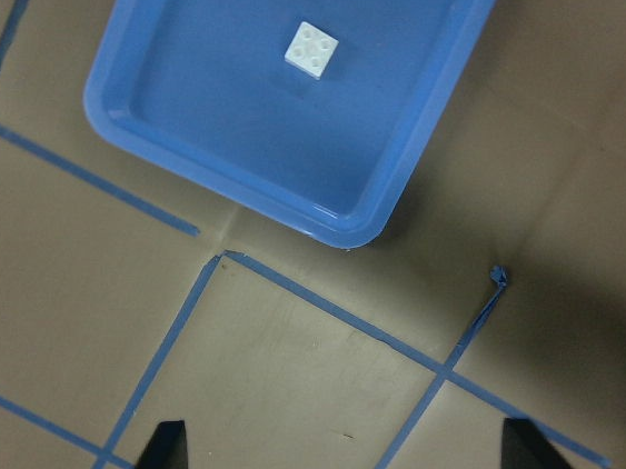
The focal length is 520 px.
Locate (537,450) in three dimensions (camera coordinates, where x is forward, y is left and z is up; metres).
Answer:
(0.117, -0.051, -0.049)

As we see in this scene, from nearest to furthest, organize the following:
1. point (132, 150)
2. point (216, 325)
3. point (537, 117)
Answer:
point (132, 150) < point (537, 117) < point (216, 325)

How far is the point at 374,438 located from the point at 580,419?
7.70 inches

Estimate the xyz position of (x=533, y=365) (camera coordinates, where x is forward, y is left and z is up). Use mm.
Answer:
(472, -200, -119)

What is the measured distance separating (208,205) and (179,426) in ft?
1.05

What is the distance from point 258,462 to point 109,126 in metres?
0.34

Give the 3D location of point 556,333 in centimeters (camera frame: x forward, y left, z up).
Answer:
(46.4, -21.8, -8.9)

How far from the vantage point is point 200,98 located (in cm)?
41.1

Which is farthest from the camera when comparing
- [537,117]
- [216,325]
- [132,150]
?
[216,325]

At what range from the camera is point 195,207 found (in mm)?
436

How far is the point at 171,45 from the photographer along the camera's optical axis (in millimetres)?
399

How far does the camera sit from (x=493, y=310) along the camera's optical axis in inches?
17.98

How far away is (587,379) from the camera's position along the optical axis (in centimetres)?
47.9

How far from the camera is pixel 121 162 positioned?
42.6 cm

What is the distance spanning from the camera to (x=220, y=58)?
40.4cm

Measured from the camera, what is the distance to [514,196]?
1.414 feet

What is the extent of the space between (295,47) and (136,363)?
0.31 m

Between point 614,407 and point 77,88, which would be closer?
point 77,88

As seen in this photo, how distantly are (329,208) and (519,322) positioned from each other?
198 mm

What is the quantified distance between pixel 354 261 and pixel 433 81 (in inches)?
6.30

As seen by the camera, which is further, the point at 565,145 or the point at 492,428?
the point at 492,428

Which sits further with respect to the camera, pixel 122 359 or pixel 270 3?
pixel 122 359

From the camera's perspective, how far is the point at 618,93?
417mm
